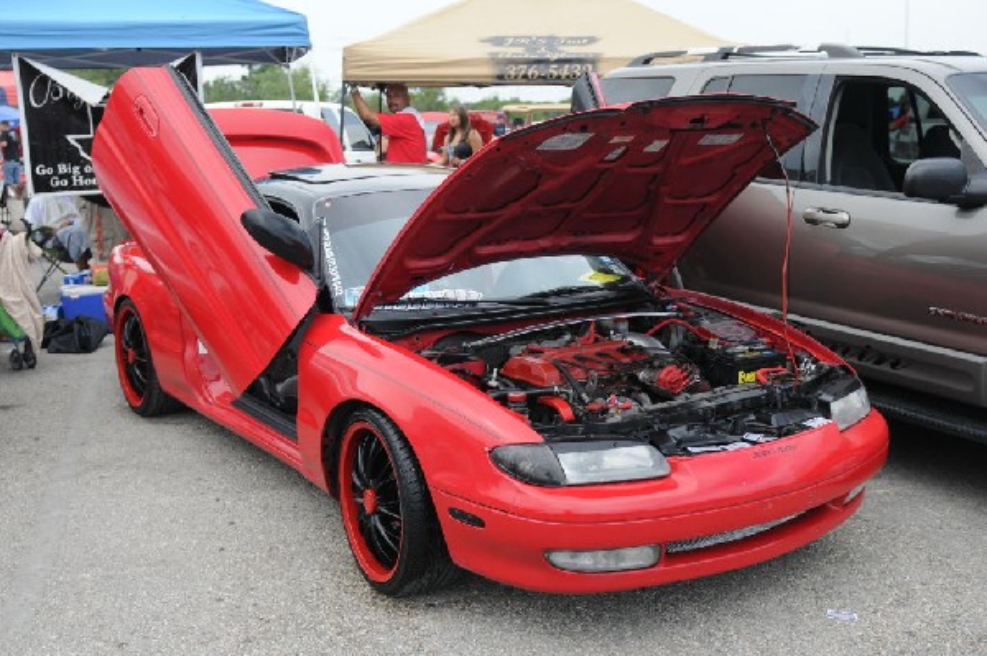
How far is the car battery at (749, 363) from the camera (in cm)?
409.4
